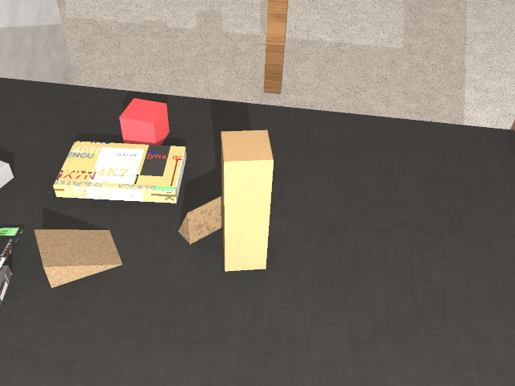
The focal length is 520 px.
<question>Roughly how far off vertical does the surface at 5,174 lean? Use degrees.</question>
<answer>0°</answer>
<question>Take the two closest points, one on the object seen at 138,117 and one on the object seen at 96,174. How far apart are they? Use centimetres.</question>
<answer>0.9 cm</answer>
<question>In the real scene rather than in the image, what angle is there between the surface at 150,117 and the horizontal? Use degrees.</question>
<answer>1°</answer>
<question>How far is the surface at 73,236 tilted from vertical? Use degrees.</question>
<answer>65°</answer>
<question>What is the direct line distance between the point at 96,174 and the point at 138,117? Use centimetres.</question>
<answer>9.1 cm</answer>
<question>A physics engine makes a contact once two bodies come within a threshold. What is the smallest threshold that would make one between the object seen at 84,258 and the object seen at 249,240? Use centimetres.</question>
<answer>10.5 cm</answer>
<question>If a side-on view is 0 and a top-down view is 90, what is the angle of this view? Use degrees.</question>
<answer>43°</answer>
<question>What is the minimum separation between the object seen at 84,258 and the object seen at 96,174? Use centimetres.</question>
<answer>4.7 cm</answer>
